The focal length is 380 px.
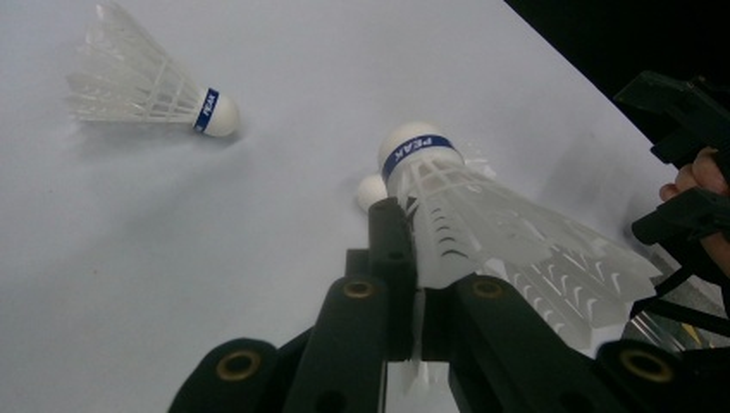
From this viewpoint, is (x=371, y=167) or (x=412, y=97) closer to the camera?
(x=371, y=167)

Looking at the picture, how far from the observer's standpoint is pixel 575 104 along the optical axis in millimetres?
404

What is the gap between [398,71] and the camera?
0.321 metres

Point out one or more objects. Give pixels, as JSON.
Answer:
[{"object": "white shuttlecock", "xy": [481, 224]}]

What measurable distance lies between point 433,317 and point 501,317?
0.017m

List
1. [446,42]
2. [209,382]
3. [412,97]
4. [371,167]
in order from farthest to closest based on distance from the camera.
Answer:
[446,42]
[412,97]
[371,167]
[209,382]

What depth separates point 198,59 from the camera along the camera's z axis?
0.250 m

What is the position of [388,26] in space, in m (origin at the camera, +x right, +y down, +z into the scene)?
(0.021, -0.166, 0.343)

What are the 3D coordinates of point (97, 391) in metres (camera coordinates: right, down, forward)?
(-0.114, 0.078, 0.157)

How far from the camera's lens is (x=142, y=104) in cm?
18.9

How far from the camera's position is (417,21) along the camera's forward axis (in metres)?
0.364

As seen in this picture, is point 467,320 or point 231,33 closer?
point 467,320

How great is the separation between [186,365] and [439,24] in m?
0.364

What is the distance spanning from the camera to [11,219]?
0.565 ft

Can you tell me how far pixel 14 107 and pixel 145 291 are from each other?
0.398 feet

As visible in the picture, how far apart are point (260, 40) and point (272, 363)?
0.273 meters

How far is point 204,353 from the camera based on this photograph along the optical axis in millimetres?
178

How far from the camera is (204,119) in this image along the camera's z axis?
21.0 cm
